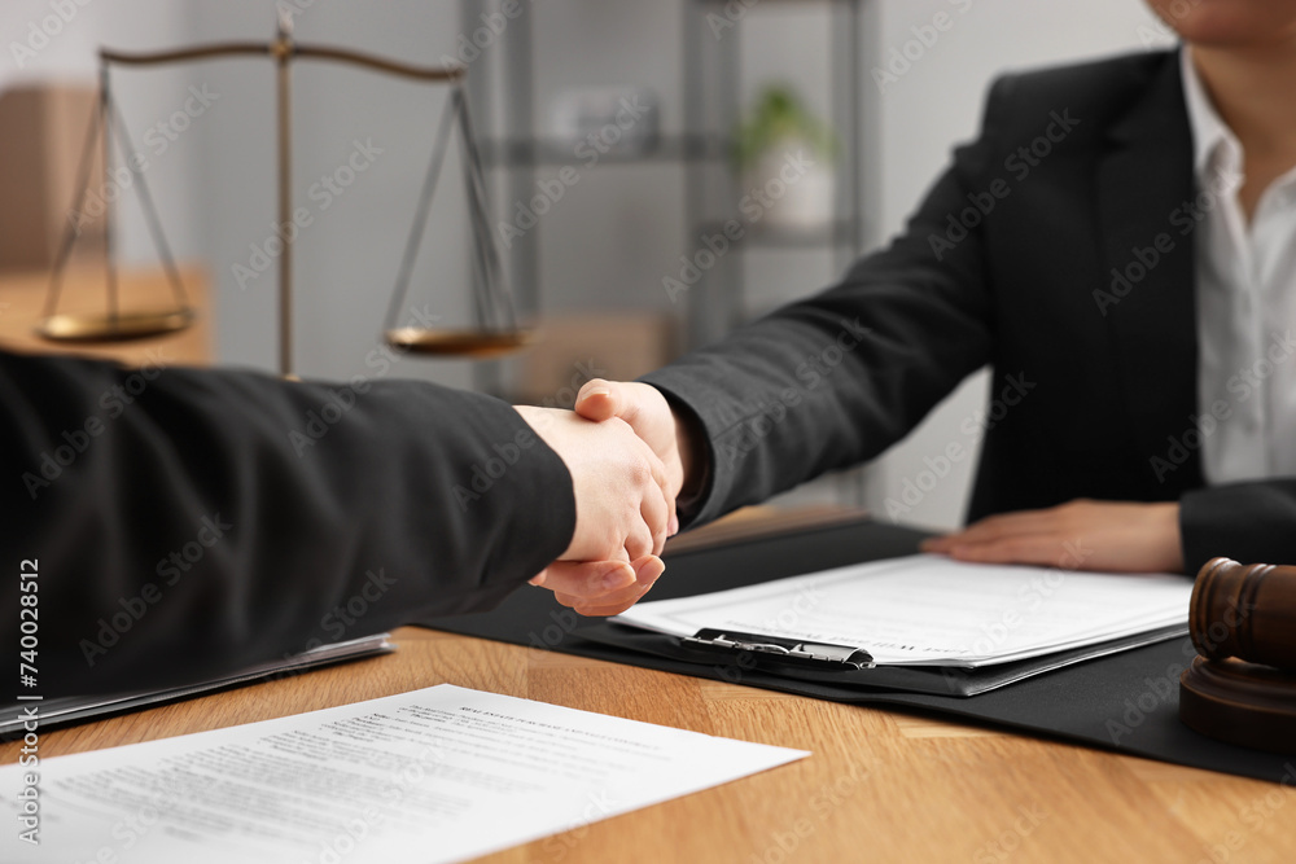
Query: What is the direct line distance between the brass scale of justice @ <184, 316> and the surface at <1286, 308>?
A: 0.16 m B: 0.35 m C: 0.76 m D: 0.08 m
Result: C
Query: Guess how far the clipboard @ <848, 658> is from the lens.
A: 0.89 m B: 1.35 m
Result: A
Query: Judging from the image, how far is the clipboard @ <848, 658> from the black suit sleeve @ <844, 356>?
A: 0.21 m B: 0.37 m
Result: B
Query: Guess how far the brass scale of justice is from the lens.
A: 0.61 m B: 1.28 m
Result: B
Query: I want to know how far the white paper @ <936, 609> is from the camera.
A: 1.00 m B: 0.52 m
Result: A
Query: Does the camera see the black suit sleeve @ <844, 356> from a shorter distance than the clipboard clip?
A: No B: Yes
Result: A
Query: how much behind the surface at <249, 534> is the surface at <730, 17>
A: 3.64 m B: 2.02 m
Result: B
